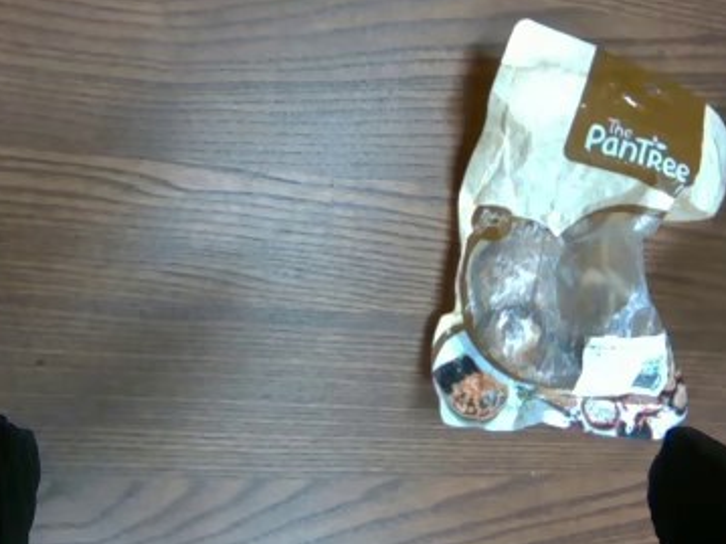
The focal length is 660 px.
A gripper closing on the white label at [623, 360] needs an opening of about 3.0 centimeters.
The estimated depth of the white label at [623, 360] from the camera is 34.5 centimeters.
